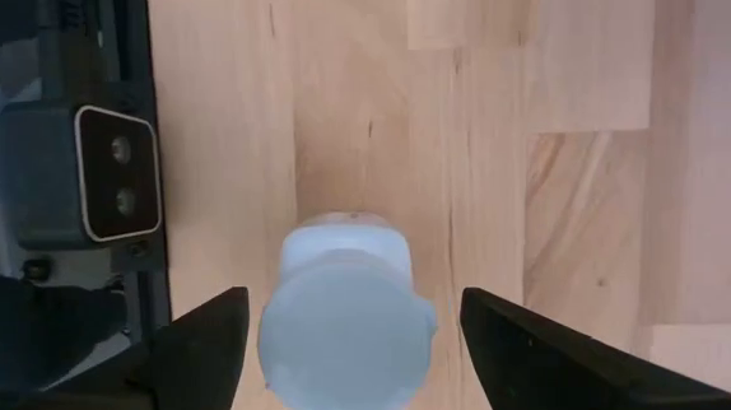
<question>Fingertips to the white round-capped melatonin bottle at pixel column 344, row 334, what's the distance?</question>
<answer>approx. 21mm</answer>
